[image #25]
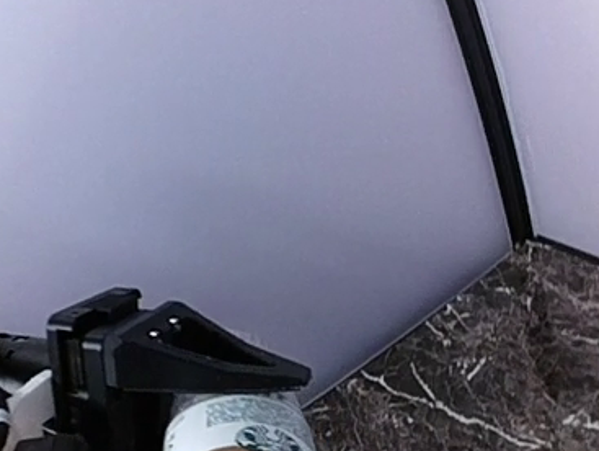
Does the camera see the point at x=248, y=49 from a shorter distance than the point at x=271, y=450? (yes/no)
no
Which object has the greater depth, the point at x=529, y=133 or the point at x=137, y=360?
the point at x=529, y=133
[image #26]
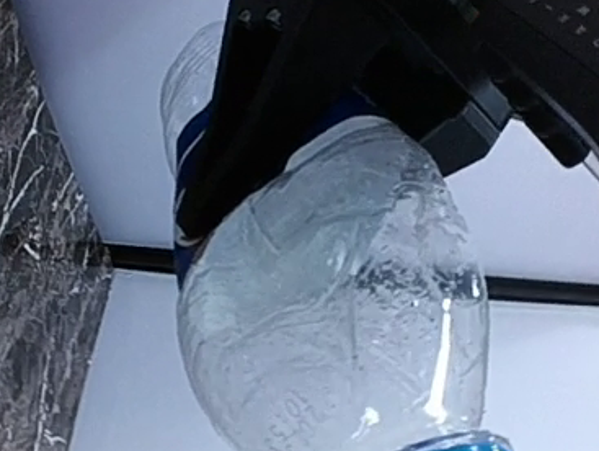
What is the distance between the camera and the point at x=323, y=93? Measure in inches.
approximately 5.0 inches
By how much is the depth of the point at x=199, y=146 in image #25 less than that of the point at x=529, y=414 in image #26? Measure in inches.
4.4 inches
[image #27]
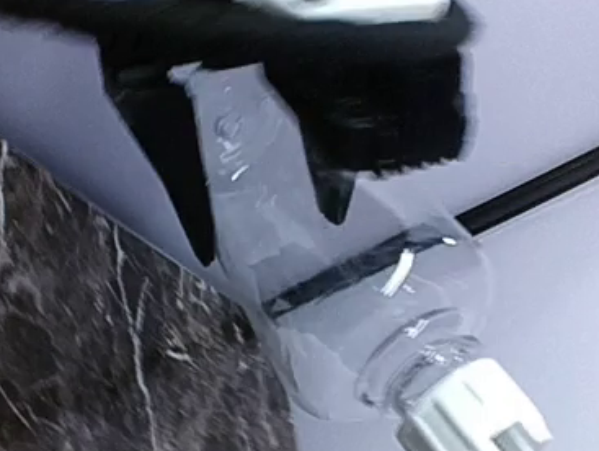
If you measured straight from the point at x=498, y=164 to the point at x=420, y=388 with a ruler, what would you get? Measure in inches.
approximately 25.9 inches
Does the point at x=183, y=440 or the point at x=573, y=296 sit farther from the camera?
the point at x=573, y=296
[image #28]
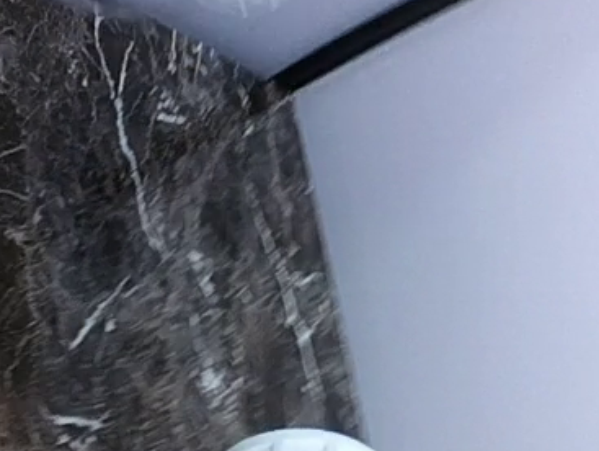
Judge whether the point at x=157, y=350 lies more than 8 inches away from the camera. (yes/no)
yes
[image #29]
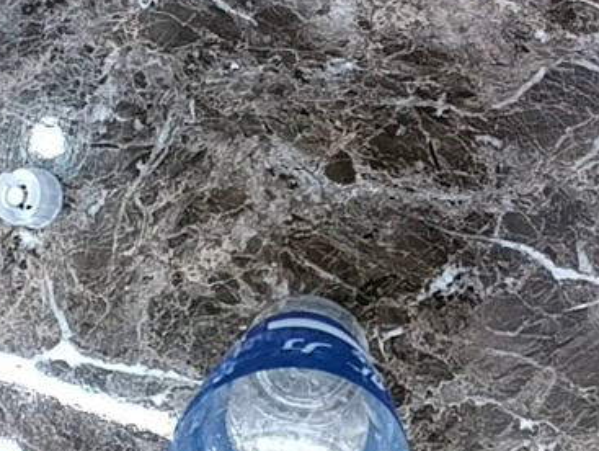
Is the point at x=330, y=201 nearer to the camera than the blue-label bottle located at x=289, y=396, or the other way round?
the blue-label bottle located at x=289, y=396
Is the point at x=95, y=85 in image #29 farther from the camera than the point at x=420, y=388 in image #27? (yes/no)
yes
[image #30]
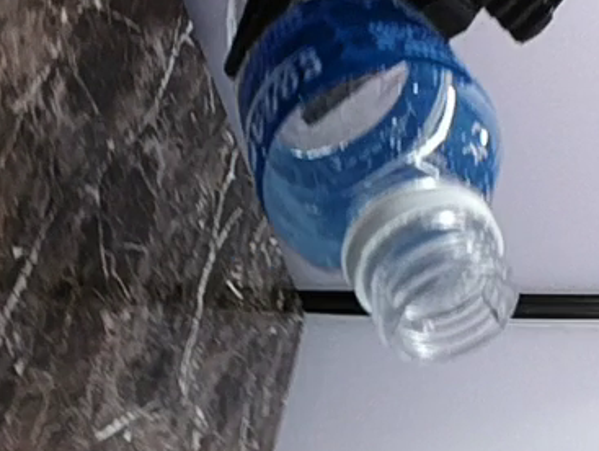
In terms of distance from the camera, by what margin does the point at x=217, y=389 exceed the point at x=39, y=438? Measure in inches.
approximately 10.2 inches
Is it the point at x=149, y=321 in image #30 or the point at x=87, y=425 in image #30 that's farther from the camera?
the point at x=149, y=321 in image #30
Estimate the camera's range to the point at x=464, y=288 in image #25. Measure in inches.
approximately 34.8 inches
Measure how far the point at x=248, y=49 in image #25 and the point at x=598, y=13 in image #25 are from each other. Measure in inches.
approximately 16.3 inches
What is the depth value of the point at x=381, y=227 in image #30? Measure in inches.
approximately 3.9 inches
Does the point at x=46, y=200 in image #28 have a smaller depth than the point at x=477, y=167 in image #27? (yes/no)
yes
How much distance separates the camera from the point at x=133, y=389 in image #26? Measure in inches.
approximately 29.5 inches
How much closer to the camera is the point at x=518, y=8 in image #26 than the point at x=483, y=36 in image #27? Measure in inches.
18.7 inches
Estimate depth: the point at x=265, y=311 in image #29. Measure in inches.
approximately 11.1 inches
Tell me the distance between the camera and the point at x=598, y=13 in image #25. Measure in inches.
approximately 21.9 inches
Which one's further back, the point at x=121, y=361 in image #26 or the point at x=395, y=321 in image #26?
the point at x=121, y=361 in image #26
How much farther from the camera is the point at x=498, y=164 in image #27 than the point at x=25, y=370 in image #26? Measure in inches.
7.4 inches
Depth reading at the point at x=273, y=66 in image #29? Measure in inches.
approximately 11.4 inches
